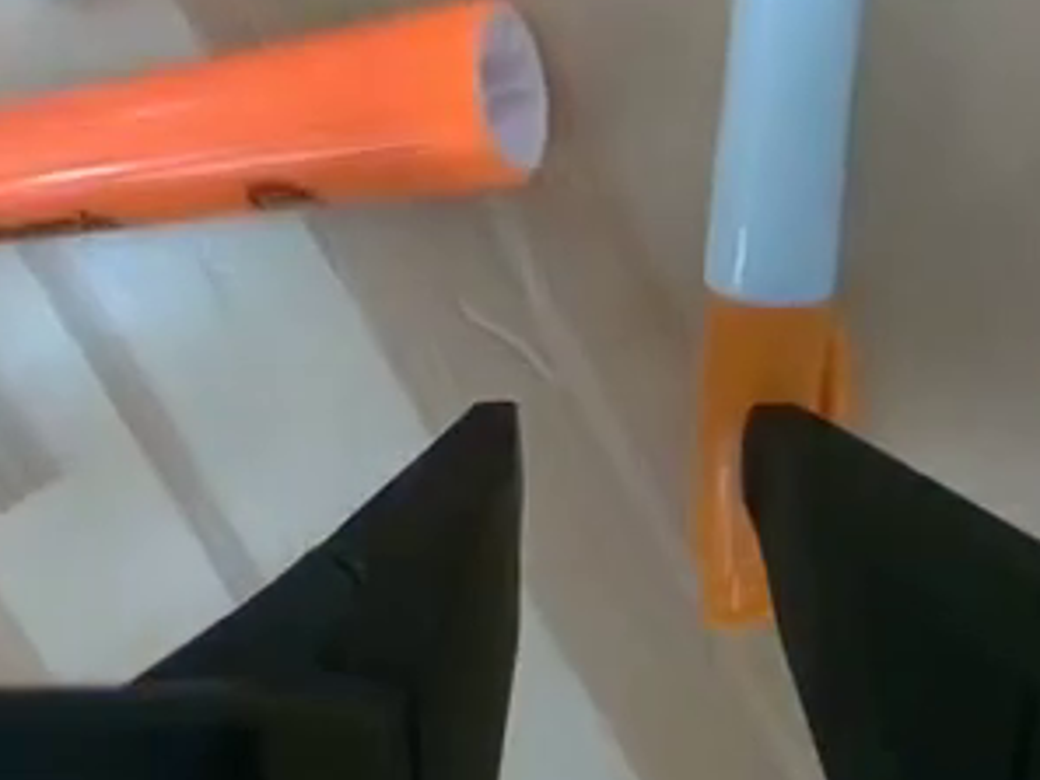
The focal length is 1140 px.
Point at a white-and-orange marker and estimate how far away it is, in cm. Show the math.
Pixel: (779, 257)
Endpoints: (714, 168), (844, 173)
Span in the image = √((844 − 714)² + (173 − 168)²) = 130 px
True span ≈ 1.1 cm
Depth = focal length × true span / span in the image = 1140 × 1.1 / 130 = 9.6 cm
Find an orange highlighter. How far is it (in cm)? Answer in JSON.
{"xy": [124, 183], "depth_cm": 11.3}
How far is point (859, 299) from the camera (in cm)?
9.9
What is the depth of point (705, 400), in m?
0.11
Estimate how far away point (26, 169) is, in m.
0.12
